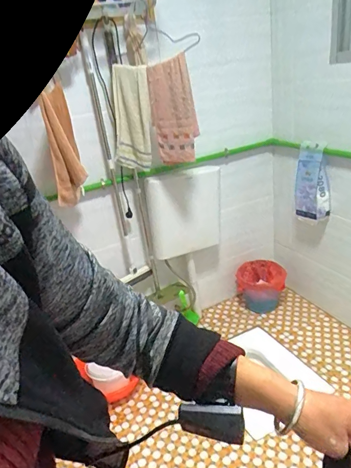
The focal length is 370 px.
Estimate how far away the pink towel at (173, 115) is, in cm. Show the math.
Endpoints: (164, 61), (182, 163)
True size ≈ 40.4 cm
Apparent size = √((182 - 164)² + (163 - 61)²) = 104 px
Depth = focal length · true size / apparent size = 370 · 40.4 / 104 = 143.7 cm
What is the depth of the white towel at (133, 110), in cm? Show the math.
Endpoints: (128, 64), (134, 169)
True size ≈ 42.7 cm
Apparent size = √((134 - 128)² + (169 - 64)²) = 105 px
Depth = focal length · true size / apparent size = 370 · 42.7 / 105 = 150.5 cm
